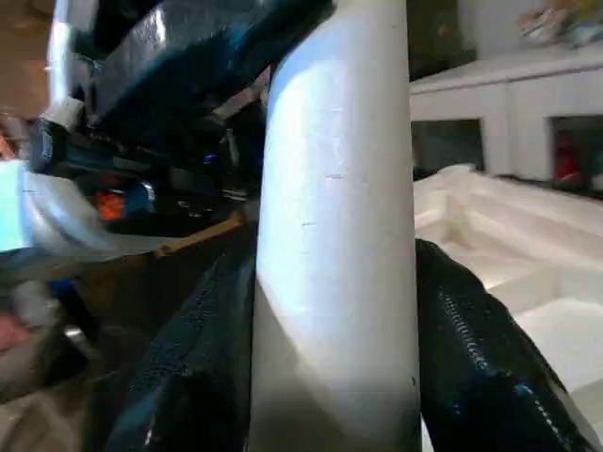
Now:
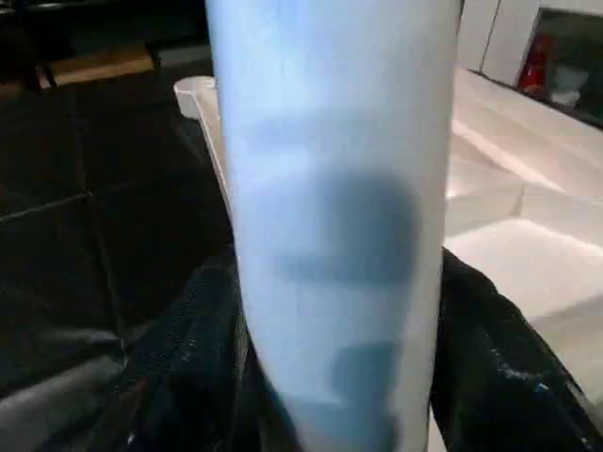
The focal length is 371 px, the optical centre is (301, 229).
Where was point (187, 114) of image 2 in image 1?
hidden
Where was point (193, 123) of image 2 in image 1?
hidden
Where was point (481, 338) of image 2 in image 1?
on the gripper
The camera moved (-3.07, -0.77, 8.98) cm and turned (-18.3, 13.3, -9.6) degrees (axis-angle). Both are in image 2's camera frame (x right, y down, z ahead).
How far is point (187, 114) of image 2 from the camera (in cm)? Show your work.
In image 1: hidden, so can't triangulate
Depth ≈ 54.5 cm
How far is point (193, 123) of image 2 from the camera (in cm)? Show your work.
In image 1: hidden, so can't triangulate
Depth ≈ 52.6 cm
